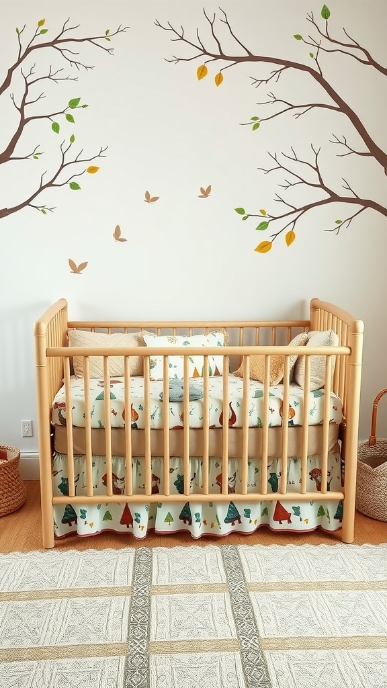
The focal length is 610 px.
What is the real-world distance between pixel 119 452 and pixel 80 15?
1981 mm

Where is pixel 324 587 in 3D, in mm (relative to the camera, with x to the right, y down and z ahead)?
(443, 826, 2082)

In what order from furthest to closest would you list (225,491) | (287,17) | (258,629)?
(287,17), (225,491), (258,629)

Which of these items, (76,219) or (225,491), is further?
(76,219)

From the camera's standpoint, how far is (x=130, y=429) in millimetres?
2361

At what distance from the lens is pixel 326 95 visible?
114 inches

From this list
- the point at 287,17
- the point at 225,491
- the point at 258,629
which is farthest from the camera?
the point at 287,17

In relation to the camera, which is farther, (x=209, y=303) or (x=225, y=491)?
(x=209, y=303)

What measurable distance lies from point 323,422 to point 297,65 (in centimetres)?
168

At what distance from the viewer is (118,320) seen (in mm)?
3068

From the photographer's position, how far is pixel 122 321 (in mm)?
3025

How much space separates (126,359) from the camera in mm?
2270

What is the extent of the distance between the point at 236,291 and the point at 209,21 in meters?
1.25

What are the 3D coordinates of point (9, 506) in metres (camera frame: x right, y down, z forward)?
(-0.81, 0.72, 2.70)

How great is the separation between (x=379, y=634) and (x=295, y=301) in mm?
1659

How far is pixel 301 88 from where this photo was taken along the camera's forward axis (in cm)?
290

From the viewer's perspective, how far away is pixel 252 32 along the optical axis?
2.84 metres

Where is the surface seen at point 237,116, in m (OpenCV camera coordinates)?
(0.21, -1.08, 2.91)

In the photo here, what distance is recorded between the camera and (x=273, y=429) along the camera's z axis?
7.95ft

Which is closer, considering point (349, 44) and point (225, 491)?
point (225, 491)

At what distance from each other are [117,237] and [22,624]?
1769 mm

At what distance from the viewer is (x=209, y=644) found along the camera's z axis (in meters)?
1.78

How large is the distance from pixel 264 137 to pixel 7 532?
6.95 feet
